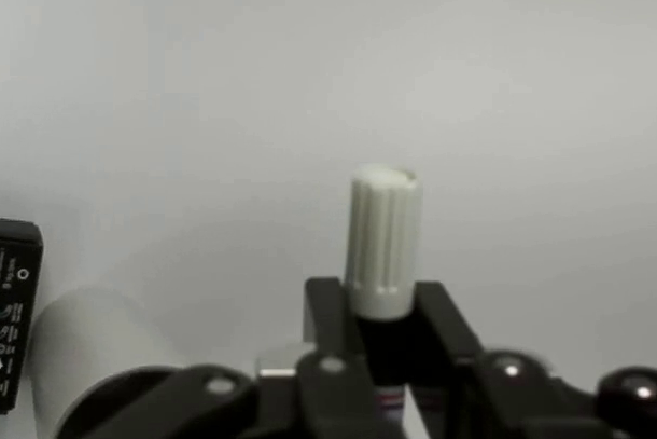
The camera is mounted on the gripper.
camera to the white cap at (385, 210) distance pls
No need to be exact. 16 centimeters
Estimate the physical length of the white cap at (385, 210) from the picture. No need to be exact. 3 centimeters
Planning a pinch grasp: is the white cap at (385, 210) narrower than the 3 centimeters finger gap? yep
